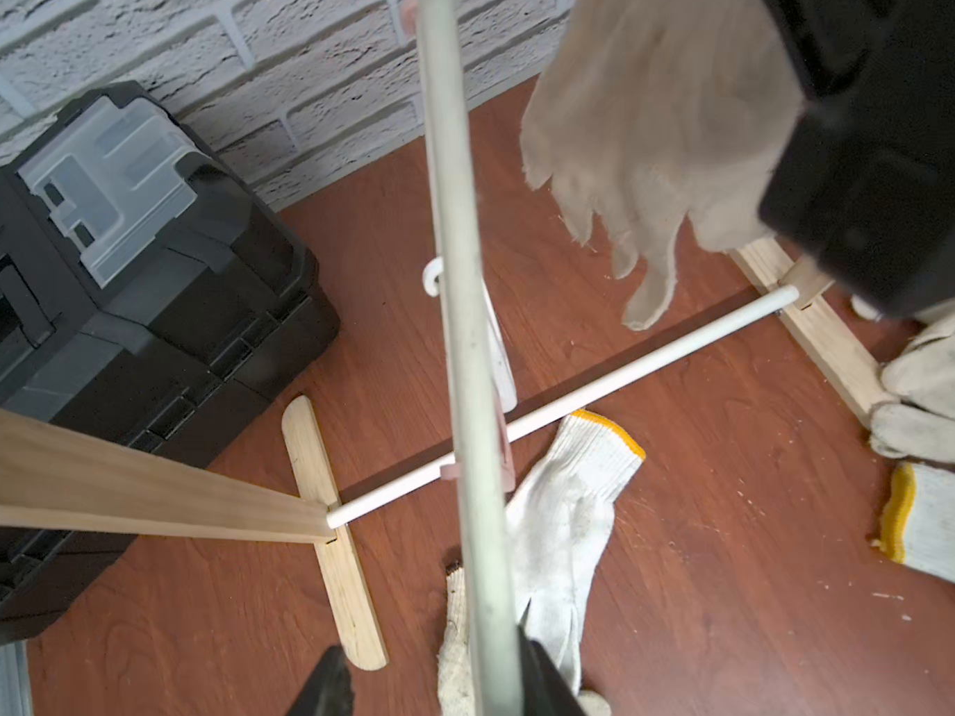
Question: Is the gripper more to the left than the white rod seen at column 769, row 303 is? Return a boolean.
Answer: True

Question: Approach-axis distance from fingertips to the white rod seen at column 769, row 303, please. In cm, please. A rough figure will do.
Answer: 30 cm.

